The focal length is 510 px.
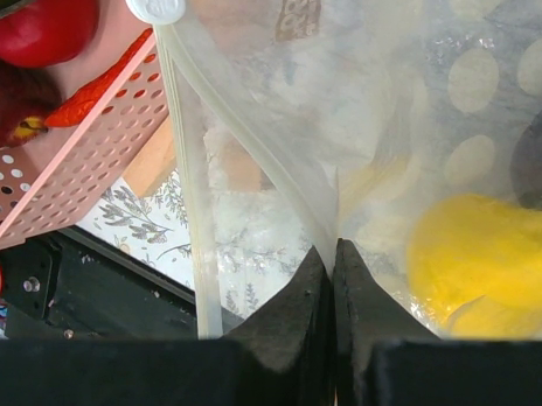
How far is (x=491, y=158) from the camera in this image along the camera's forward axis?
270 mm

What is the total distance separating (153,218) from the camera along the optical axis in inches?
15.92

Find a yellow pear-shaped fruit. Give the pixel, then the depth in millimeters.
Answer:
(497, 253), 206 millimeters

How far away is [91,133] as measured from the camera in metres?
0.323

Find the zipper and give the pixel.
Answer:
(188, 170)

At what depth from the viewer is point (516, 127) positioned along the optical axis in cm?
26.2

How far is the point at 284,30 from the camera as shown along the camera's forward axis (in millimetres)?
285

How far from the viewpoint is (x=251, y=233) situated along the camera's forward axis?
1.164ft

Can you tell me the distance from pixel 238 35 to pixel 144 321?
0.252m

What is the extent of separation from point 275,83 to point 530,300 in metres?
0.178

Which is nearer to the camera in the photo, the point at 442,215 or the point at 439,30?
the point at 442,215

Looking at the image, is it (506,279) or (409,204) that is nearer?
(506,279)

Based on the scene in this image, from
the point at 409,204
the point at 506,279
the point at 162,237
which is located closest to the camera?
the point at 506,279

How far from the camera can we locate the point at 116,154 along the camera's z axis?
37.3cm

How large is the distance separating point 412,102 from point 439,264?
109 millimetres

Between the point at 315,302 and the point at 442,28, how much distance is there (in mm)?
227

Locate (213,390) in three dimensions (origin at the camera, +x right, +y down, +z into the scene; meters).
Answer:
(-0.004, 0.012, 0.034)

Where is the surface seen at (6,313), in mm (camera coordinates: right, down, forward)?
(-245, 103, 509)

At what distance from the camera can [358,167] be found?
0.288 metres

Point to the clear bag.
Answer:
(537, 19)
